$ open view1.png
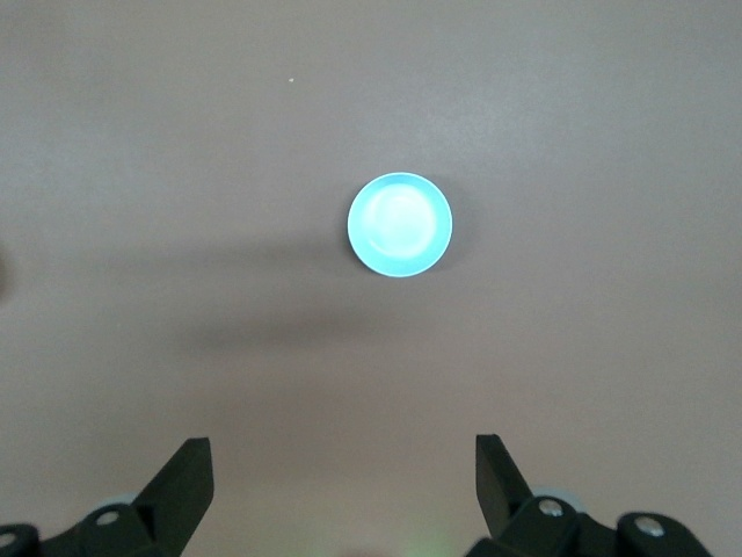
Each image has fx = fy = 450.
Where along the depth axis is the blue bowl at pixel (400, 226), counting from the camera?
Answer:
Approx. 561mm.
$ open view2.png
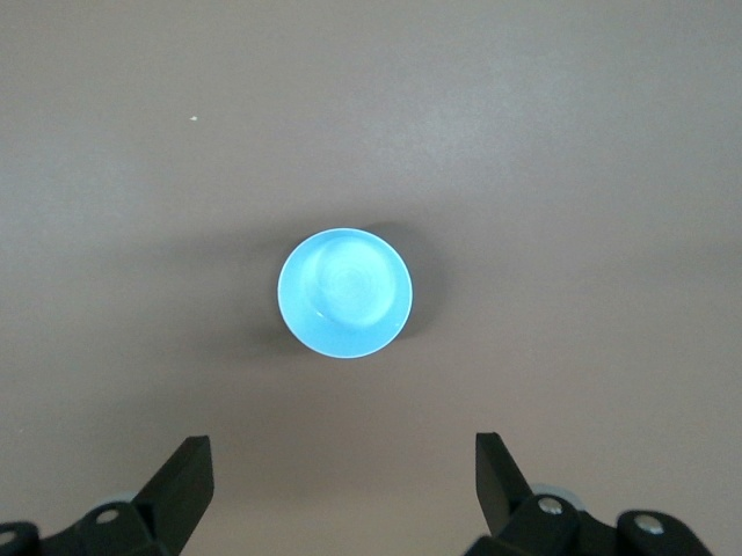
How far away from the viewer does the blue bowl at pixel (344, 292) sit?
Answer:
Approx. 448mm.
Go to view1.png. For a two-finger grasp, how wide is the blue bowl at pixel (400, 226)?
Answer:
Approx. 127mm.
